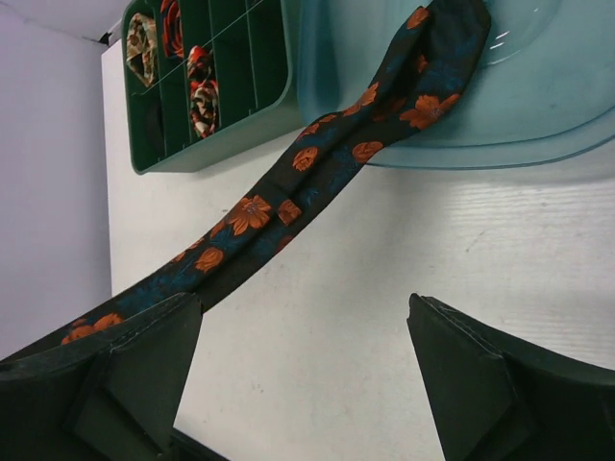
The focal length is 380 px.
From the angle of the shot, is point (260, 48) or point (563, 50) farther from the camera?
point (260, 48)

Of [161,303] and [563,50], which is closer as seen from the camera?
[161,303]

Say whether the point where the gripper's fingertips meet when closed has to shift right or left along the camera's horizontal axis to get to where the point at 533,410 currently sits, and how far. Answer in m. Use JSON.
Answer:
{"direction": "right", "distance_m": 0.044}

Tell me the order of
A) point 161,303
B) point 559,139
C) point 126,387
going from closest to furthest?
1. point 126,387
2. point 161,303
3. point 559,139

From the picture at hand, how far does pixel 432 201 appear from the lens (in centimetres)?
32.2

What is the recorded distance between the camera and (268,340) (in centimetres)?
46.4

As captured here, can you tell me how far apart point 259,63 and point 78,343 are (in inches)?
13.39

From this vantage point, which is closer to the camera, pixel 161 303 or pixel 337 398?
pixel 161 303

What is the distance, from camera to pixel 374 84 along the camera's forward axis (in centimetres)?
28.7

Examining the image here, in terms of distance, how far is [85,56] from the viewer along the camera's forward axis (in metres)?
0.778

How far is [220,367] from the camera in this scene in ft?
1.742

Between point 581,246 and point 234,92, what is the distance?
34.6cm

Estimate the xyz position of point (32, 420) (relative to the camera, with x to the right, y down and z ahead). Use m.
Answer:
(-0.042, 0.029, 0.057)

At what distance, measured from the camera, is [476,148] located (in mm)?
230

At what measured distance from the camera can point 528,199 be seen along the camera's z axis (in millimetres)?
274

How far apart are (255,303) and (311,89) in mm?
277

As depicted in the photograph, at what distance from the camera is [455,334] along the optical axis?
0.102m

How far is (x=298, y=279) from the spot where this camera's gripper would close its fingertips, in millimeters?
282

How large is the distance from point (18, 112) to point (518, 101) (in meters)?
0.818

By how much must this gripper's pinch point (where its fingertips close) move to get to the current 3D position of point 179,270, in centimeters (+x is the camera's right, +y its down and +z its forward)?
(-7.8, 0.8, 9.4)

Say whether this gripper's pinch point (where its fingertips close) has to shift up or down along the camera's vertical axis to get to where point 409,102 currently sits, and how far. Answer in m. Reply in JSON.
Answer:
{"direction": "up", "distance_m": 0.117}

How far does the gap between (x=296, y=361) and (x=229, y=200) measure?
22.5 cm

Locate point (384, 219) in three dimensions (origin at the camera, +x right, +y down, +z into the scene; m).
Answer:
(0.074, -0.009, 0.354)

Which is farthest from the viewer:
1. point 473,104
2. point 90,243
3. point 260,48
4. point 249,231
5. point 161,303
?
point 90,243

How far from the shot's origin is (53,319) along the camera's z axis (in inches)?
28.79

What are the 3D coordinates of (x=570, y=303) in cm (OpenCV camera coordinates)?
(18.3, 5.2, 25.8)

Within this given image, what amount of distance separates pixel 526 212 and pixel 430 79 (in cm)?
12.4
